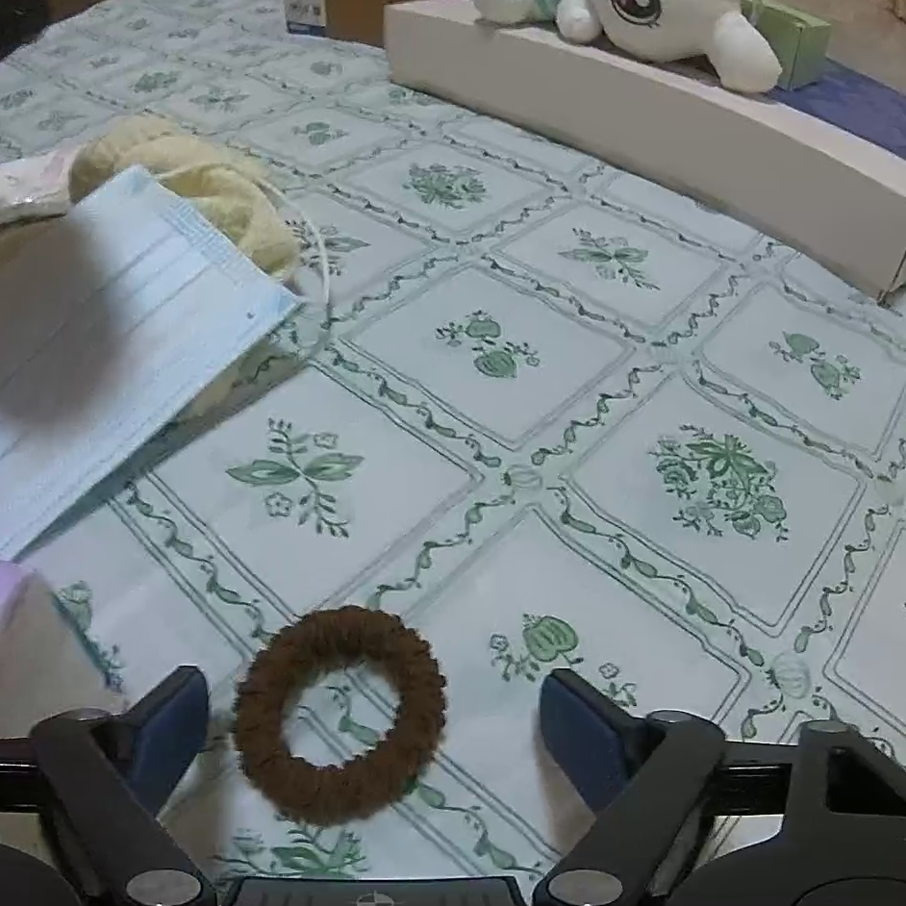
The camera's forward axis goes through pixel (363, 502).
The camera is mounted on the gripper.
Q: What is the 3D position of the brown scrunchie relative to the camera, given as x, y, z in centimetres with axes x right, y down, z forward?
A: (-1.3, 3.3, 17.3)
